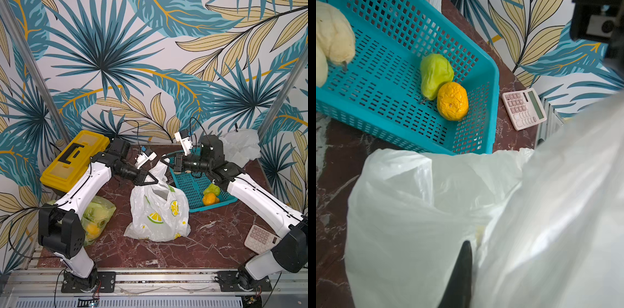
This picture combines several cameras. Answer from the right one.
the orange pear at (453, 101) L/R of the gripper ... left
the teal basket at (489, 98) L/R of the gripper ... right
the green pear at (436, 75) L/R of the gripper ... left
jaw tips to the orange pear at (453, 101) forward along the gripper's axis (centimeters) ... 30.2
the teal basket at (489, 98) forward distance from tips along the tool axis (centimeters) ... 31.5
